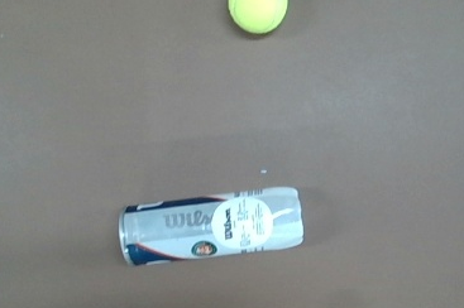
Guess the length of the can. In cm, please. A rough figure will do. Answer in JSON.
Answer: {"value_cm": 21}
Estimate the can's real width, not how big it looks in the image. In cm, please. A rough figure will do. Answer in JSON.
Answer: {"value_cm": 7}
